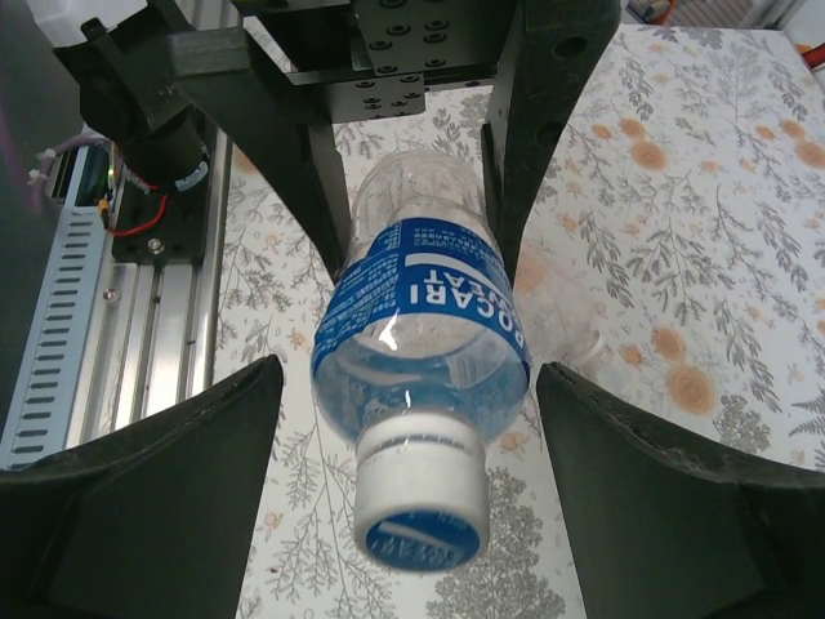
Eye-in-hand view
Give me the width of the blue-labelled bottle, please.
Just about 5.7 centimetres.

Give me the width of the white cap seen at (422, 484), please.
Just about 2.7 centimetres.

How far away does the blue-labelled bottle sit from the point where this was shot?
12.2 centimetres.

